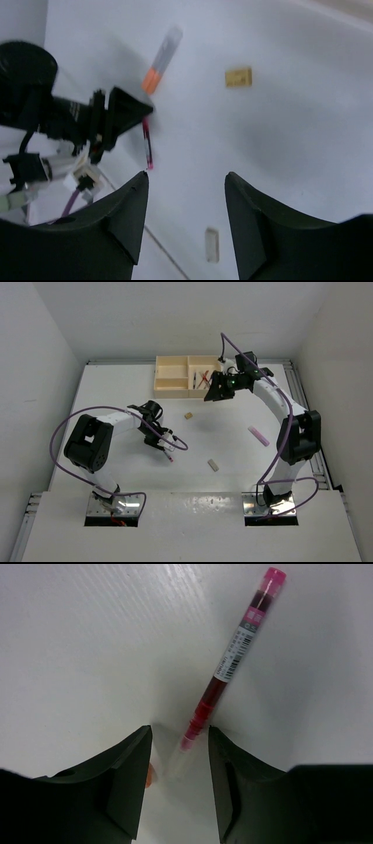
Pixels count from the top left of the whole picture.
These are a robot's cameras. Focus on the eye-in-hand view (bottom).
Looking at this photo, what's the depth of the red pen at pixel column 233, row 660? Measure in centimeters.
about 12.8 centimeters
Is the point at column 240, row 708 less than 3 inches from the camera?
nope
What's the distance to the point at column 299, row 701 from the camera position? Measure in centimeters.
about 13.4 centimeters
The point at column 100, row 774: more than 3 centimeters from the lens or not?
yep
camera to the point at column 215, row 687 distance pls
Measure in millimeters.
about 134 millimeters
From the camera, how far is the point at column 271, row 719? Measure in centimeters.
about 14.1 centimeters
